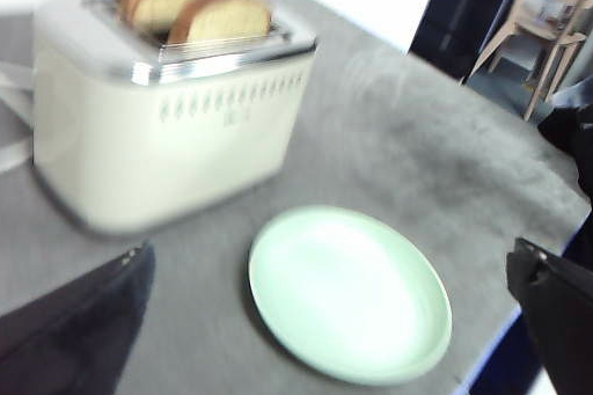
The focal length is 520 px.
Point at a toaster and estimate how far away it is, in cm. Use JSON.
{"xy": [152, 127], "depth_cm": 42.6}
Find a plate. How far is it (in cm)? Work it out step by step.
Position in the image: (346, 294)
Edge pixels: (252, 247), (447, 345)
Apparent size = √((447 - 252)² + (345 - 247)²) = 218 px
Actual size ≈ 20.4 cm
Depth = focal length · actual size / apparent size = 520 · 20.4 / 218 = 48.7 cm
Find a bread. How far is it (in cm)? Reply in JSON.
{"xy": [218, 16], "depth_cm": 45.0}
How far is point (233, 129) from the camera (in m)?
0.497
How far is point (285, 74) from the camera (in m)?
0.510
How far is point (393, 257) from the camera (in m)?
0.569
